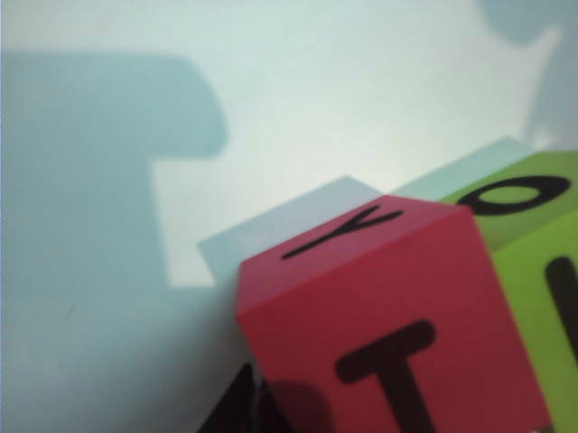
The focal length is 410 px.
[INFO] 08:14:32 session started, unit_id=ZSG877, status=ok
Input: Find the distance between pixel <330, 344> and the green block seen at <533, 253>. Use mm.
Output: 45 mm or so.
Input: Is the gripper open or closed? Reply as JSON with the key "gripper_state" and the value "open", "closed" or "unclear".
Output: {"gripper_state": "unclear"}
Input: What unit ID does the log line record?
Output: The log line records the unit ID ZSG877.
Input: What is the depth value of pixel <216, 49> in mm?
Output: I'd say 120 mm.
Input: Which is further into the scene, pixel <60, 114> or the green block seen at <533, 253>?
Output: That would be pixel <60, 114>.
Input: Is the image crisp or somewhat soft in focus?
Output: Somewhat soft and blurry
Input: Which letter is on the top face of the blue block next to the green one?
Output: The block next to the green one is red, not blue, and its top face shows a Y.
